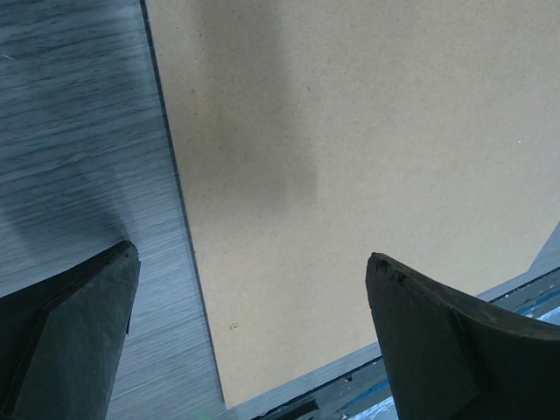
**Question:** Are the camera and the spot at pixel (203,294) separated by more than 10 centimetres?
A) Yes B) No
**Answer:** A

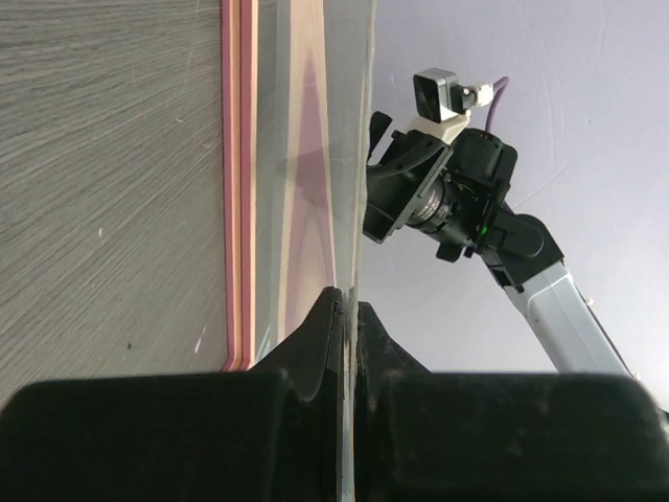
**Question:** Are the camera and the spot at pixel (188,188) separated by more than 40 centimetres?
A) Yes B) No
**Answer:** B

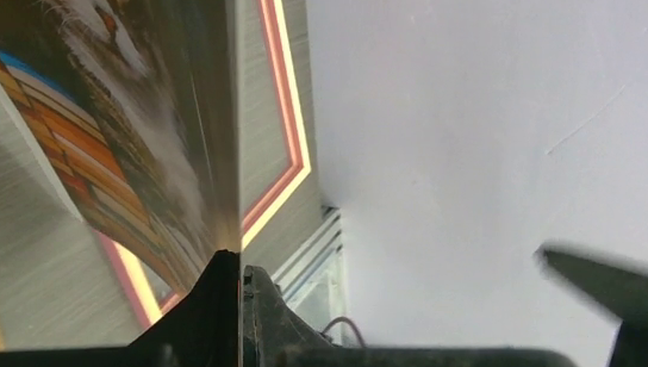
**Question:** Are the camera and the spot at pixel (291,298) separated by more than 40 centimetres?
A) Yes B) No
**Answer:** A

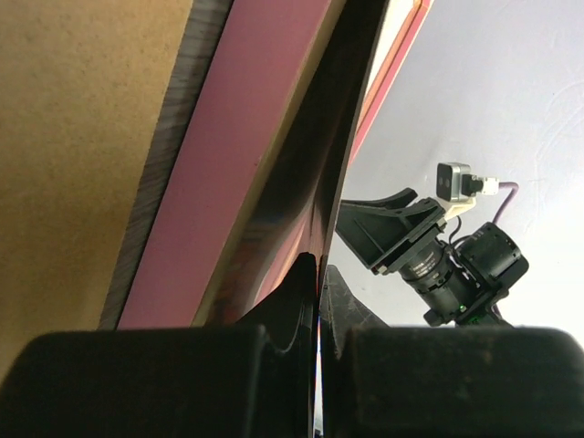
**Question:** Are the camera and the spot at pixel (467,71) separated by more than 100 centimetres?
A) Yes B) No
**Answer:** B

